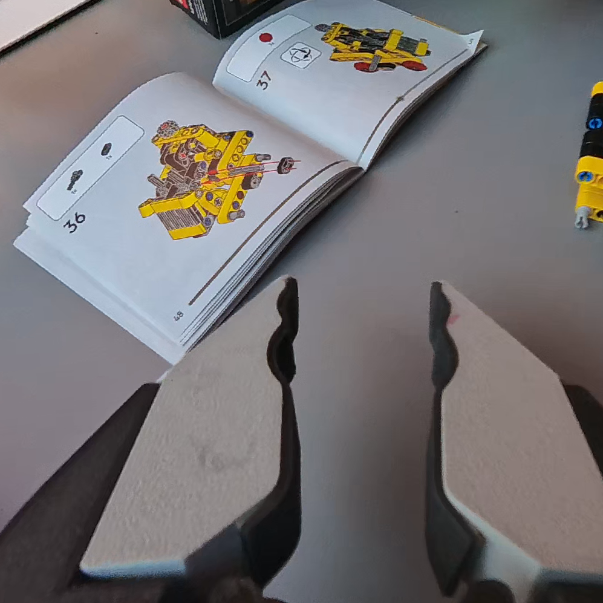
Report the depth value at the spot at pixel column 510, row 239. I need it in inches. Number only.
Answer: 7.9
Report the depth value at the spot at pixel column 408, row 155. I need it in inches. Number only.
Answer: 9.2
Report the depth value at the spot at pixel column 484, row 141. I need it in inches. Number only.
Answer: 9.1
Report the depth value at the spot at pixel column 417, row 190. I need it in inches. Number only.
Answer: 8.7
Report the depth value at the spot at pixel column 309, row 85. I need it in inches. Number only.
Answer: 9.7
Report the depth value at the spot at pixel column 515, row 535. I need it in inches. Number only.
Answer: 2.4
